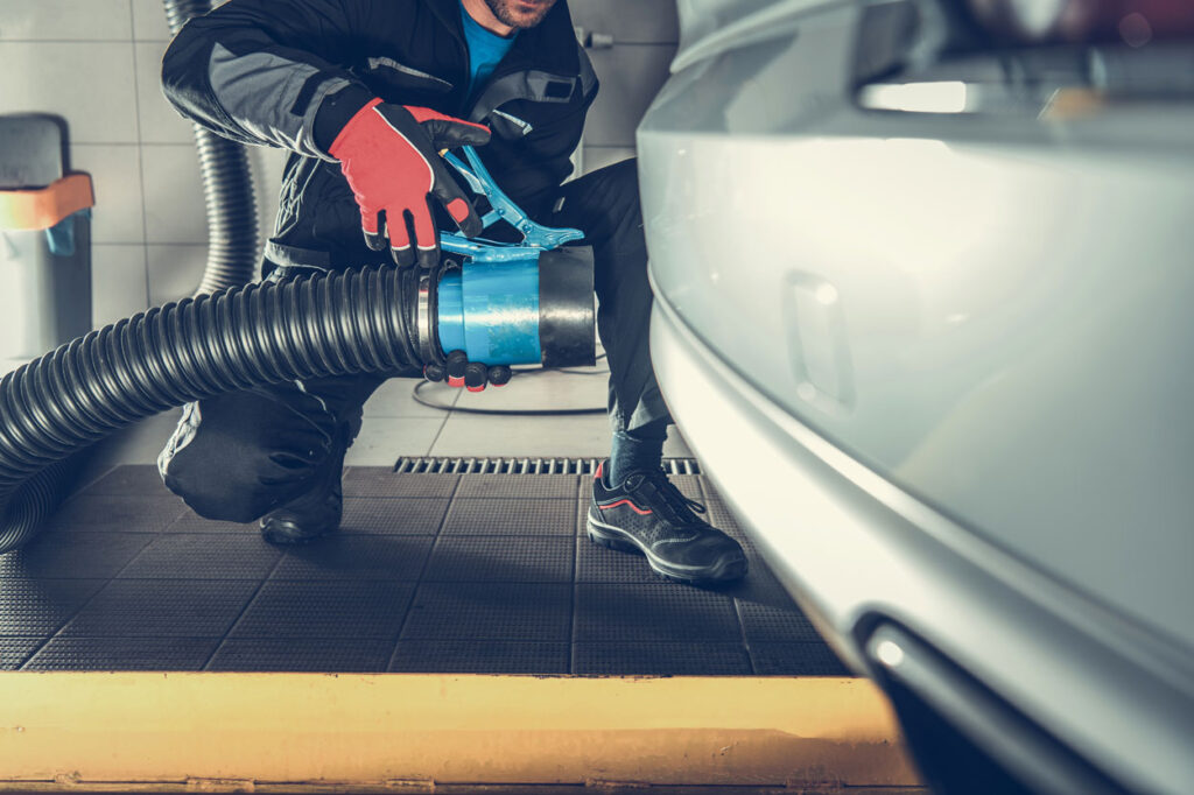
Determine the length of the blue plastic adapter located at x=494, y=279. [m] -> 0.28 m
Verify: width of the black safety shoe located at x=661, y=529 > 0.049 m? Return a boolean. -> True
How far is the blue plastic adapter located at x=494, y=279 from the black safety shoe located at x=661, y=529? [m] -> 0.56 m
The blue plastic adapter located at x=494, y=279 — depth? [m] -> 1.56 m
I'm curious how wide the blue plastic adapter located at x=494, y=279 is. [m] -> 0.19 m
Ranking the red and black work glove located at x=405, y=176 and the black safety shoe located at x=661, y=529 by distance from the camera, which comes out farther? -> The black safety shoe
